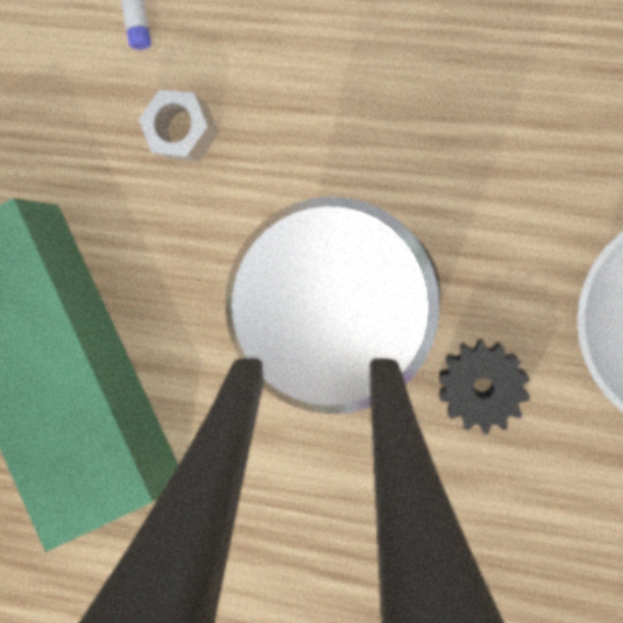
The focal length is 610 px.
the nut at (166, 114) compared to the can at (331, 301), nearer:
can
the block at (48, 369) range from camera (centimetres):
31.1
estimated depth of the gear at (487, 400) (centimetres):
28.3
